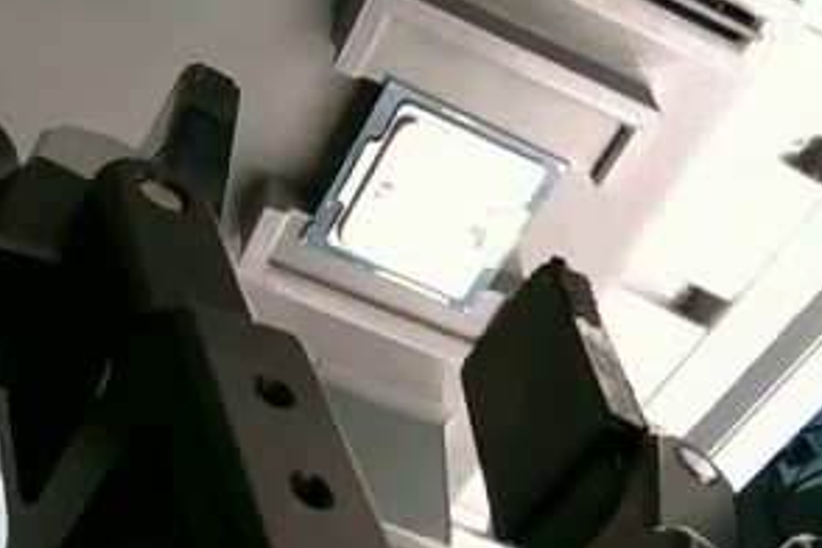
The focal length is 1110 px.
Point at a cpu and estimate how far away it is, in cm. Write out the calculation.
Location: (437, 194)
Opposite edges: (345, 158), (515, 243)
Apparent size = sqrt((515 - 345)**2 + (243 - 158)**2) = 190 px
Actual size ~ 3.7 cm
Distance = focal length * actual size / apparent size = 1110 * 3.7 / 190 = 21.6 cm
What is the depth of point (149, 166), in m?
0.12
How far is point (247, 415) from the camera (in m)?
0.09
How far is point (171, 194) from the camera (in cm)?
11.7
